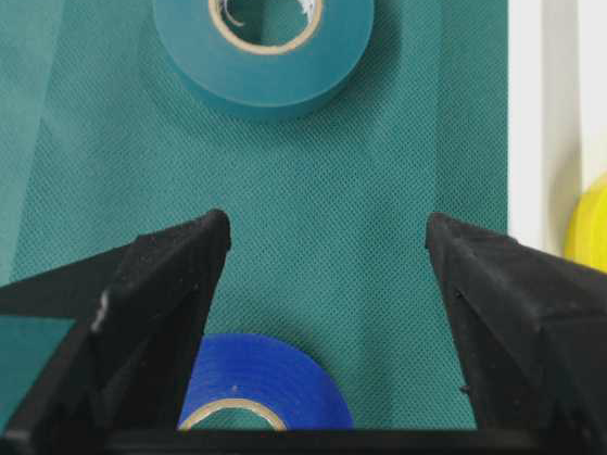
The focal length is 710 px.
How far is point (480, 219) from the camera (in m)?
0.247
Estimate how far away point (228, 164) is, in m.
0.238
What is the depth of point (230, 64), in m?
0.226
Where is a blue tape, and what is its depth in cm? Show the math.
Position in the image: (237, 80)
Endpoints: (156, 27), (370, 27)
Apparent span = 370 − 156 = 214 px
Actual span ≈ 7.0 cm
Depth = focal length × actual span ÷ apparent span = 710 × 7.0 ÷ 214 = 23.2 cm
